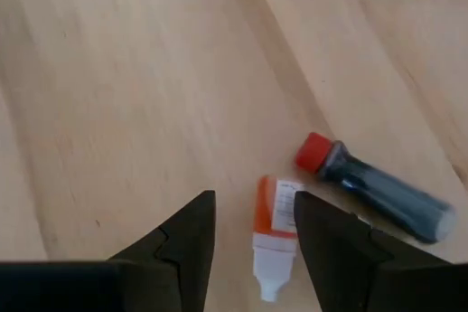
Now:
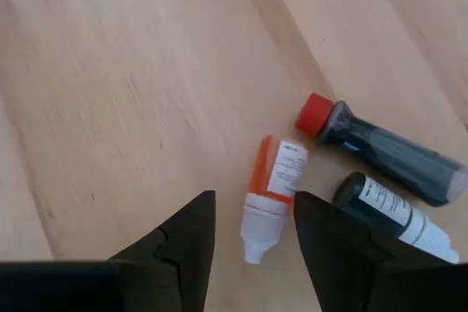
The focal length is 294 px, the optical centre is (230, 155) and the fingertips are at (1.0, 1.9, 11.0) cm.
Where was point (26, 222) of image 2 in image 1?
[29, 245]
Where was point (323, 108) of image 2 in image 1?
[322, 147]
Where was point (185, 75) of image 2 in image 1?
[192, 109]
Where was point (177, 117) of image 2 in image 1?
[183, 149]
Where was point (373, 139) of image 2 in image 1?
[368, 178]
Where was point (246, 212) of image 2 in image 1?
[256, 252]
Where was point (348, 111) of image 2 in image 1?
[345, 151]
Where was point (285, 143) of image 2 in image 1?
[282, 182]
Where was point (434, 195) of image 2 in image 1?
[423, 234]
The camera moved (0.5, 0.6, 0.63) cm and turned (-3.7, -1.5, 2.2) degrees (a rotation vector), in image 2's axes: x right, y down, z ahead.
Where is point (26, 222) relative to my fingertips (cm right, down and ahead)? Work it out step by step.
Same point in image 1: (29, 245)
Lens distortion: small
Without the rotation = (29, 245) rotated by (3.7, 1.5, -2.2) degrees = (47, 230)
Disparity in x = 47 - 26 = 21 px
Pixels from centre = 47 - 230 = -183 px
Depth = (focal length * move right - pixels from centre * move ahead) / disparity = (294 * 0.5 - (-183) * 0.63) / 21 = (147 - (-115.29)) / 21 = 262.29 / 21 = 12.5 cm
Right of the camera = (x - centre x) * depth / focal length = (26 - 230) * 12.5 / 294 = -8.7 cm
Down from the camera = (y - centre y) * depth / focal length = (222 - 155) * 12.5 / 294 = 2.8 cm
Offset = (right, down, depth) - fingertips = (-8.7, 2.8, 12.5) - (1.0, 1.9, 11.0) = (-9.7, 0.9, 1.5) cm
Would the fingertips close on that exact spot? no
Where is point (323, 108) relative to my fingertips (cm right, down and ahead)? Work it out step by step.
Same point in image 1: (322, 147)
Lens distortion: small
Without the rotation = (322, 147) rotated by (3.7, 1.5, -2.2) degrees = (330, 124)
Disparity in y = 124 - 108 = 16 px
Pixels from centre = 124 - 155 = -31 px
Depth = (focal length * move down - pixels from centre * move ahead) / disparity = (294 * 0.6 - (-31) * 0.63) / 16 = (176.4 - (-19.53)) / 16 = 195.93 / 16 = 12.2 cm
Right of the camera = (x - centre x) * depth / focal length = (323 - 230) * 12.2 / 294 = 3.9 cm
Down from the camera = (y - centre y) * depth / focal length = (108 - 155) * 12.2 / 294 = -2.0 cm
Offset = (right, down, depth) - fingertips = (3.9, -2.0, 12.2) - (1.0, 1.9, 11.0) = (2.9, -3.9, 1.2) cm
Would the fingertips close on that exact spot? no
